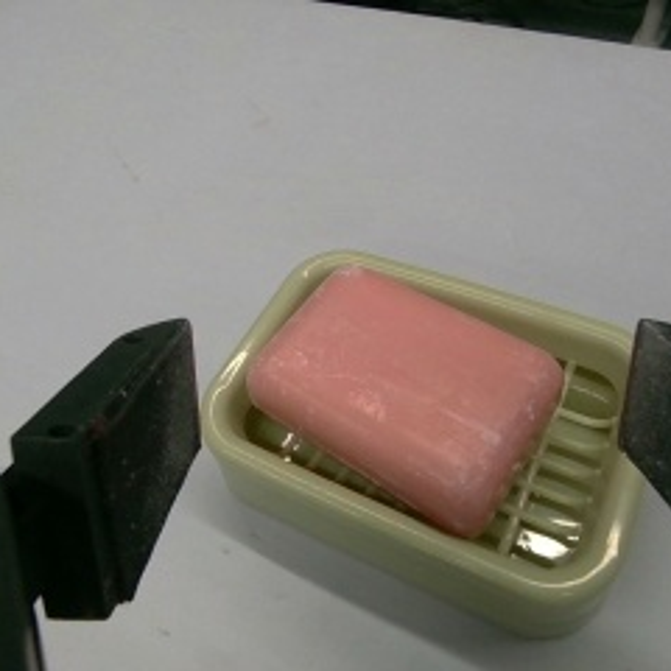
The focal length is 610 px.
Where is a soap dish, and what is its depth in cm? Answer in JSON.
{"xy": [527, 574], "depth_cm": 14.2}
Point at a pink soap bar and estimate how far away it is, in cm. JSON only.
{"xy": [420, 392], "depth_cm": 16.0}
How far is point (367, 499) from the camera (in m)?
0.16
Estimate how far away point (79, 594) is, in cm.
6.9
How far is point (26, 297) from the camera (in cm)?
26.4
